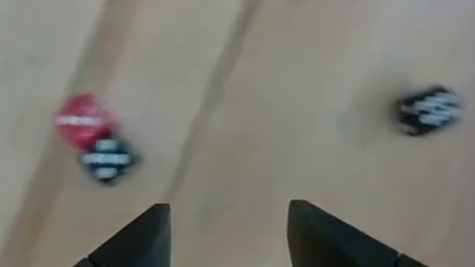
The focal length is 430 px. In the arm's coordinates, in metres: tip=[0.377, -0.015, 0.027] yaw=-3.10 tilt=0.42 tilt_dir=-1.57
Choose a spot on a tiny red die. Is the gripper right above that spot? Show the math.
Tiny red die: pixel (86, 123)
Going straight down, the gripper lands at: (226, 217)
Error right in the picture ≈ -0.044 m
Error up in the picture ≈ 0.029 m
Picture right, in the arm's axes = (cos(yaw), sin(yaw)) = (cos(-3.10), sin(-3.10)) = (-0.999, -0.042)
Picture up, in the arm's axes = (-sin(yaw), cos(yaw)) = (0.042, -0.999)
Move = error right × picture right + error up × picture up = -0.044 × (-0.999, -0.042) + 0.029 × (0.042, -0.999) = (0.045, -0.027) m
Goal = tip + move = (0.377, -0.015) + (0.045, -0.027) = (0.422, -0.042) m
Length of the move = √(0.045² + (-0.027)²) = 0.052 m
Lined up (within 0.02 m)? 0.052 ≥ 0.02, so no
